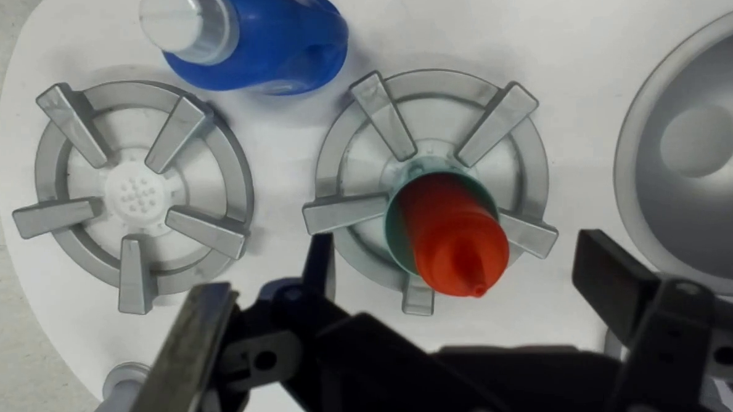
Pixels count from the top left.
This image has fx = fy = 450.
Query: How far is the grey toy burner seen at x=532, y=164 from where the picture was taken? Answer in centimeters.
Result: The depth is 25.2 cm.
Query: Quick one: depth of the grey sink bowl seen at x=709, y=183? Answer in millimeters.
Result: About 271 mm from the camera.
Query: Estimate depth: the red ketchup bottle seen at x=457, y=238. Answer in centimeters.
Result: Roughly 14.8 cm.
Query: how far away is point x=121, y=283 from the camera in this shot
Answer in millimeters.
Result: It's about 269 mm away.
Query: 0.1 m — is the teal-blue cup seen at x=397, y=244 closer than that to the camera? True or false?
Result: False.
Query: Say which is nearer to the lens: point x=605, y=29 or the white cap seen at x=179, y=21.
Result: The white cap seen at x=179, y=21, by the look of it.
